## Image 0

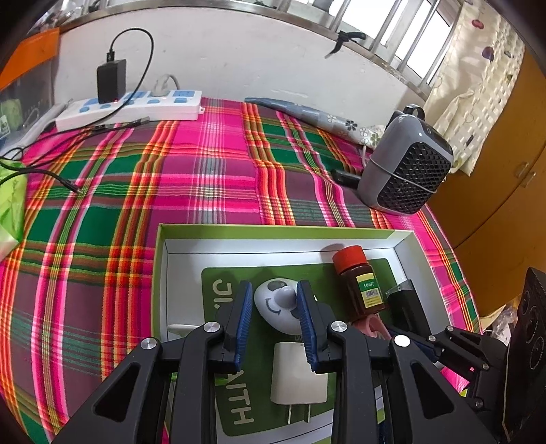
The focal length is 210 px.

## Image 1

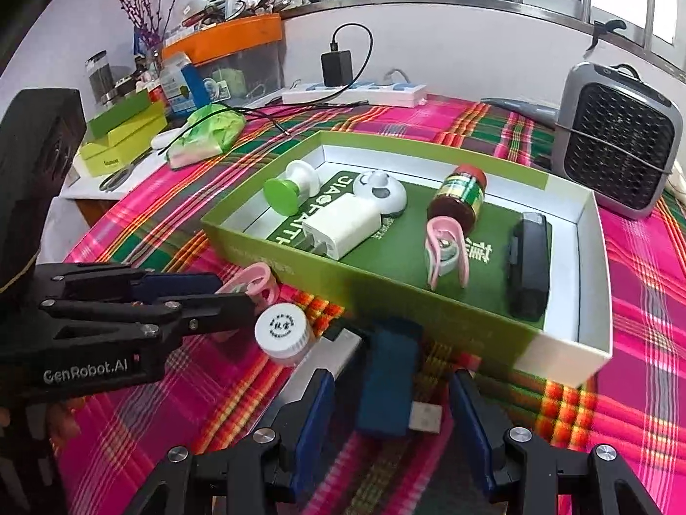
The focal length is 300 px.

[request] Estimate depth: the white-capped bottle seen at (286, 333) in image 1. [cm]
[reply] I'd say 13.2 centimeters.
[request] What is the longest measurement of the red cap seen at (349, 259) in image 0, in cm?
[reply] Estimated 2.5 centimeters.
